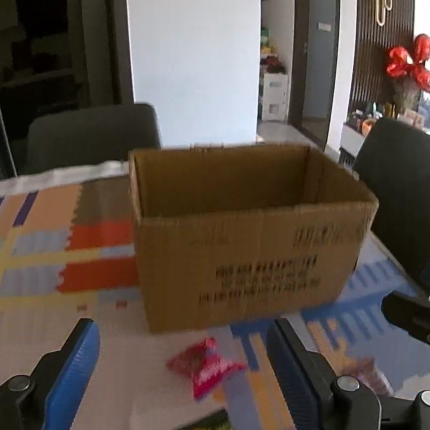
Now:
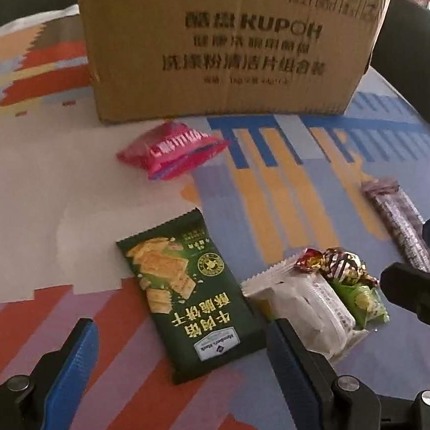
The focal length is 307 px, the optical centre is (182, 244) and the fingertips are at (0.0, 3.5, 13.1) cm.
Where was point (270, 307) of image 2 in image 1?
out of view
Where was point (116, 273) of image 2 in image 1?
out of view
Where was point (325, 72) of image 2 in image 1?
[320, 283]
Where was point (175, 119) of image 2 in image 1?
[206, 334]
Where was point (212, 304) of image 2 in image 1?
out of view
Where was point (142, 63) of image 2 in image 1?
[183, 299]
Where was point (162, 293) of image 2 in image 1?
out of view
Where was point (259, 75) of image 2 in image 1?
[269, 297]
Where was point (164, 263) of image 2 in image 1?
out of view
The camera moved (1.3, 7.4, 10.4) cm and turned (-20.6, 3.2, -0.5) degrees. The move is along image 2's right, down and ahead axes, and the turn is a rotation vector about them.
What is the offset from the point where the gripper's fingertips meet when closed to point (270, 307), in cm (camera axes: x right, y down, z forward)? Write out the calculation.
Same point in image 1: out of view, so can't triangulate
Depth by eye ≈ 14.3 cm
Right of the camera ≈ 4.3 cm
Down from the camera ≈ 3.0 cm
From the fingertips = (right, down, depth) − fingertips = (4.3, 3.0, 14.3) − (0.0, 3.5, 13.1) = (4.3, -0.5, 1.2) cm
If I closed now, would that point be between the fingertips? maybe
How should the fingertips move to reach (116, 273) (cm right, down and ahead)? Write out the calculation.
Same point in image 1: out of view, so can't triangulate
Depth by eye ≈ 16.8 cm
Right of the camera = (x − centre x) × depth / focal length = (116 − 182) × 16.8 / 307 = -3.6 cm
Down from the camera = (y − centre y) × depth / focal length = (273 − 244) × 16.8 / 307 = 1.6 cm
From the fingertips = (right, down, depth) − fingertips = (-3.6, 1.6, 16.8) − (0.0, 3.5, 13.1) = (-3.6, -1.9, 3.7) cm
If I closed now, would that point be between the fingertips? no
